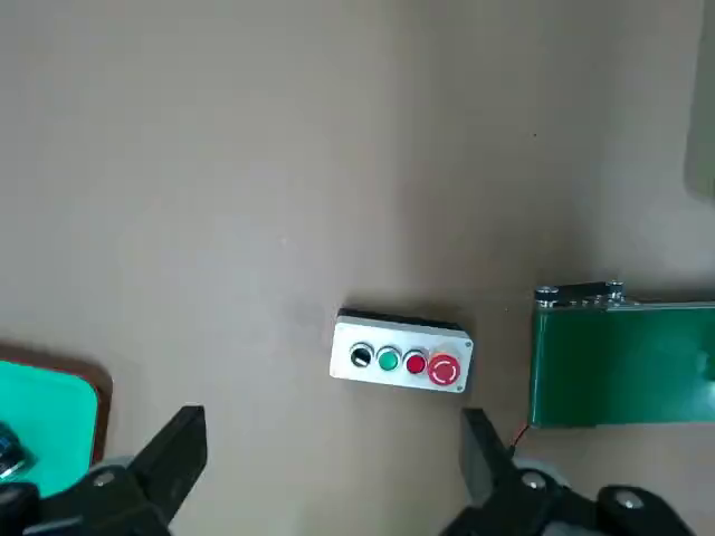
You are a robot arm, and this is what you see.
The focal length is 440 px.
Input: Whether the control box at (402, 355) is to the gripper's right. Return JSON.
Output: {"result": true}
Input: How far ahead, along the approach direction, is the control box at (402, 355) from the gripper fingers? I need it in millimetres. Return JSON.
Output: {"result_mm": 362}
